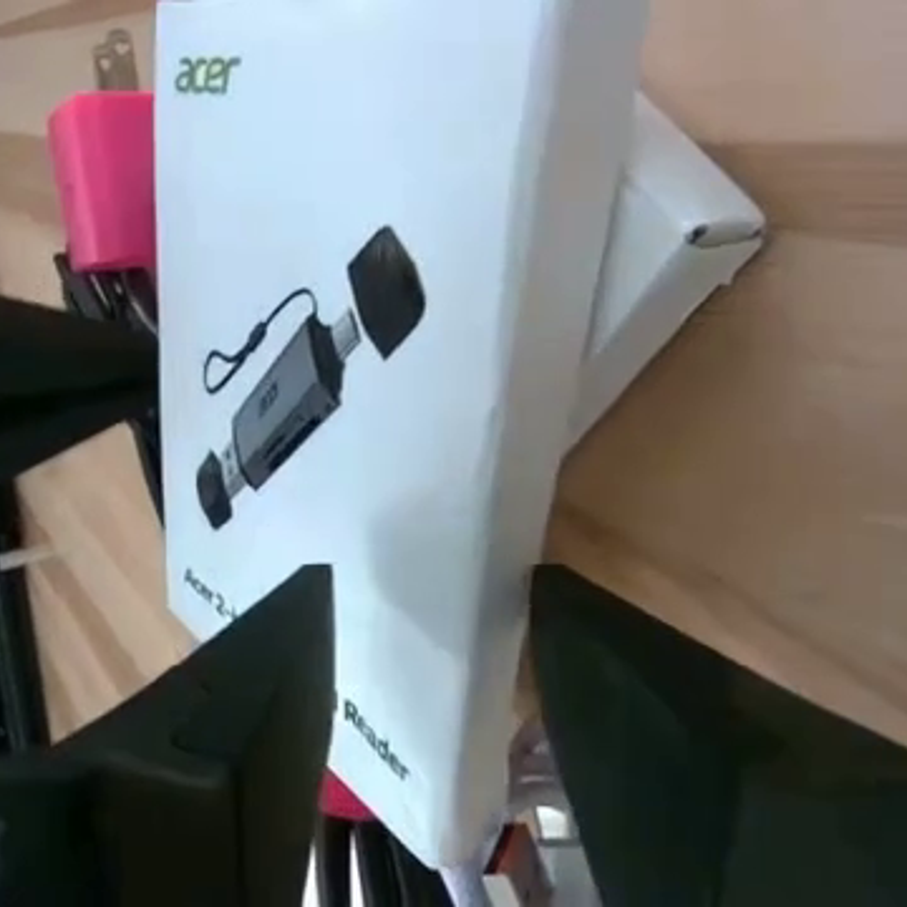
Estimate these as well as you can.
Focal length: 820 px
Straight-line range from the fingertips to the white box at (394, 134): 5.9 centimetres.
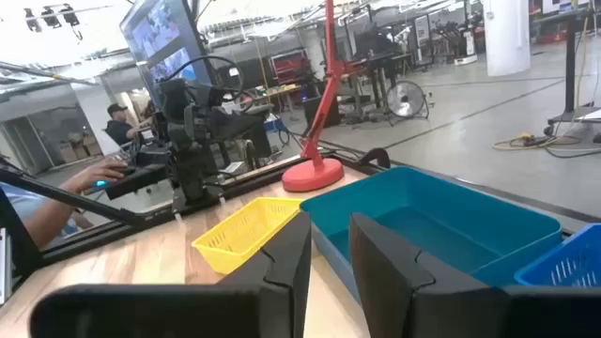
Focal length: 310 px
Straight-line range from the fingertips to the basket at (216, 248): 35.7 centimetres.
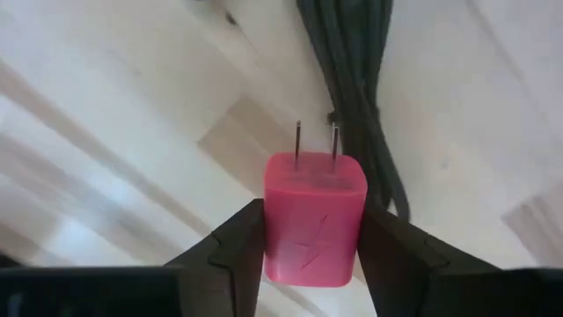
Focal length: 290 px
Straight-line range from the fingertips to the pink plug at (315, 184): 2.3 centimetres.
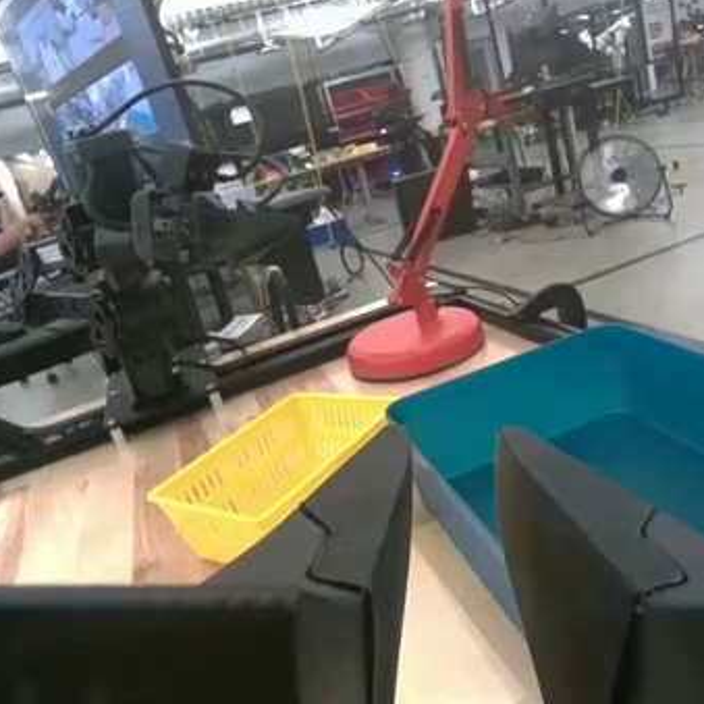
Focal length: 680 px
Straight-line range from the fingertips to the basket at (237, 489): 41.7 centimetres.
